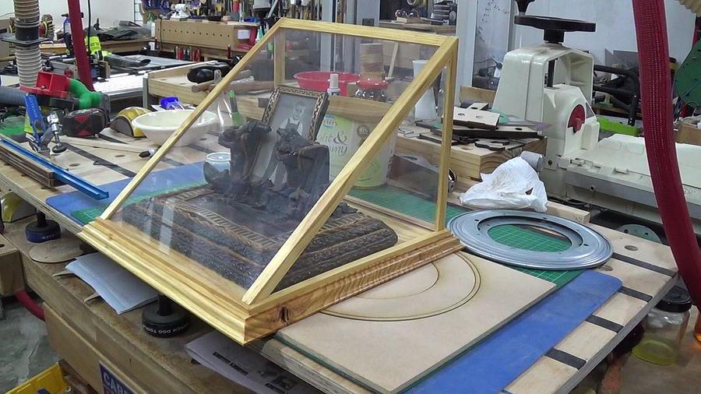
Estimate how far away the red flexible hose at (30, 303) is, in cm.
171.0
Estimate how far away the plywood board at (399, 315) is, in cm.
80.2
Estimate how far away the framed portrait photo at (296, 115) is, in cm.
107.3
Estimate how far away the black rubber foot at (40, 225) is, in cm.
144.8
